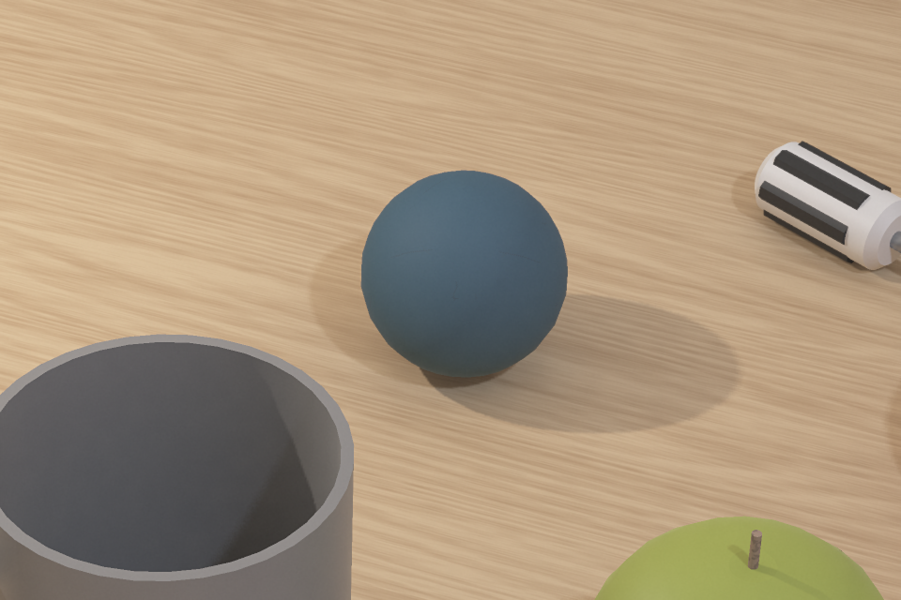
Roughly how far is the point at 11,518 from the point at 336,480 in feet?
0.29

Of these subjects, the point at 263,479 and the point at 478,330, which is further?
the point at 478,330

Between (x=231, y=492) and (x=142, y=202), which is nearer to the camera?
(x=231, y=492)

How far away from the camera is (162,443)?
0.82 m

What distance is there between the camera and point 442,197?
0.93 m

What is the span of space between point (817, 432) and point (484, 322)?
0.328ft

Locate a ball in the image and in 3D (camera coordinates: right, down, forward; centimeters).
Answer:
(464, 273), at (0.4, -0.7, 92.3)

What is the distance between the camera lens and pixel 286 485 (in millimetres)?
819

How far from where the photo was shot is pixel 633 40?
3.617 feet

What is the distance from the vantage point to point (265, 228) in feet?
3.33

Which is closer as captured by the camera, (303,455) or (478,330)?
(303,455)

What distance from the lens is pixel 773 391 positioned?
3.153 ft

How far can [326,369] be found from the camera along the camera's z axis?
962 mm

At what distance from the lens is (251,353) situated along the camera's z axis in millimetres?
803

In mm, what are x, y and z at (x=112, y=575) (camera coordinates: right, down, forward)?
(-74, 60, 740)

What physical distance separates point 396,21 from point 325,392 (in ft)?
1.10

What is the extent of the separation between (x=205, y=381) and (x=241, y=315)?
169mm

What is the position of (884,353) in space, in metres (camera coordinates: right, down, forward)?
(0.125, 0.016, 0.976)
